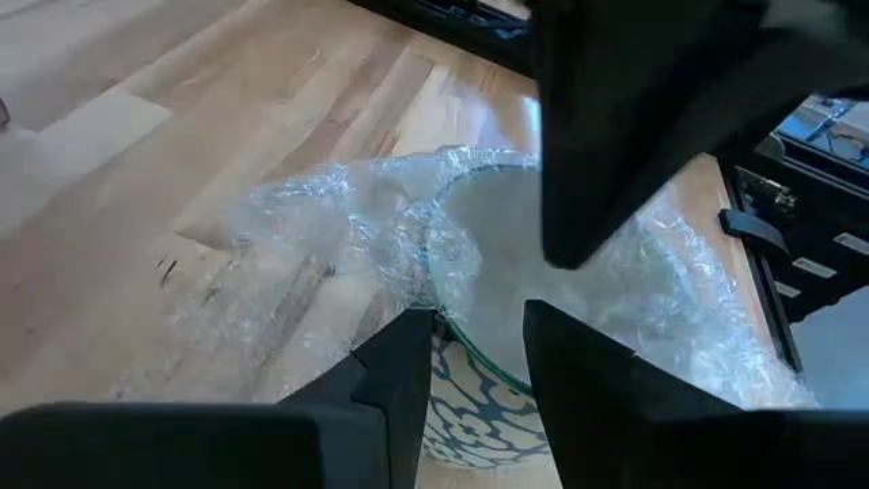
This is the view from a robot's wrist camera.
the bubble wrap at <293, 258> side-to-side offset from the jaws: left 8.4 centimeters
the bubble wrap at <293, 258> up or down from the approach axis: down
